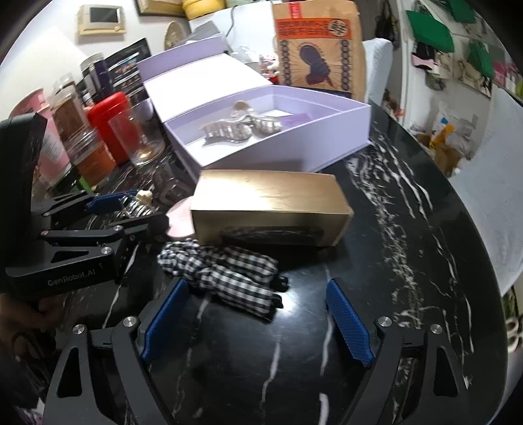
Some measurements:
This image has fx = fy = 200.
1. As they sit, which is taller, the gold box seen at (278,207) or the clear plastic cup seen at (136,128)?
The clear plastic cup is taller.
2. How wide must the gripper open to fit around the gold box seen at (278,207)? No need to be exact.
Just about 50 millimeters.
